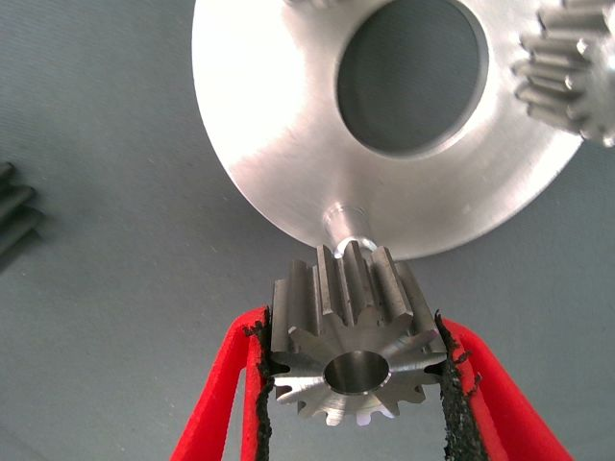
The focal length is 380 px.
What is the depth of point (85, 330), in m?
0.174
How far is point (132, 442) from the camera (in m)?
0.219
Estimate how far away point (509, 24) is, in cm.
11.9
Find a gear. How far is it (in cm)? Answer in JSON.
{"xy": [357, 341], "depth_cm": 8.0}
